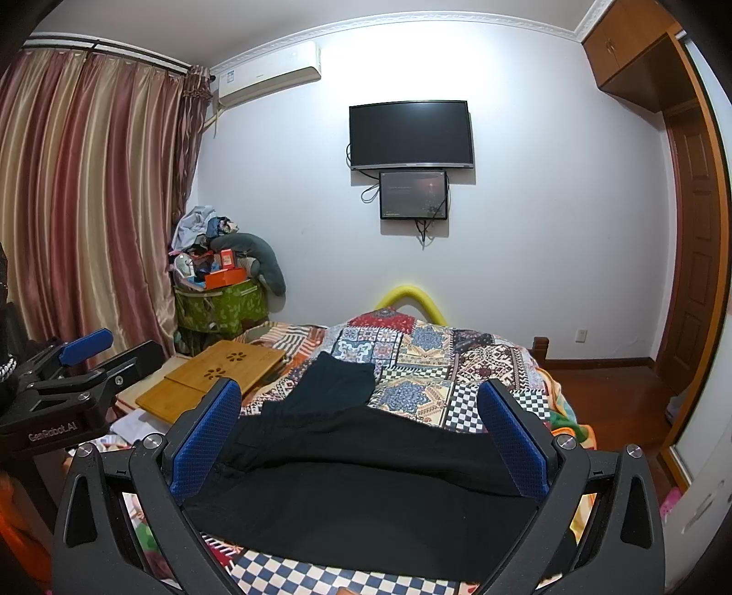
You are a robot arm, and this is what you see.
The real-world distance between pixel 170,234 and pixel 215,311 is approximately 0.76 meters.
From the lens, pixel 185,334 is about 1.86 meters away.
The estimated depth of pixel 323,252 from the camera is 1.86 meters.
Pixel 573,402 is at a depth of 1.27 meters.
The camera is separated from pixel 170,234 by 1.75 meters.
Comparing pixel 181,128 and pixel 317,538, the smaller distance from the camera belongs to pixel 317,538.
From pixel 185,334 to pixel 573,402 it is 2.70 meters.
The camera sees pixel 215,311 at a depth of 1.65 meters.
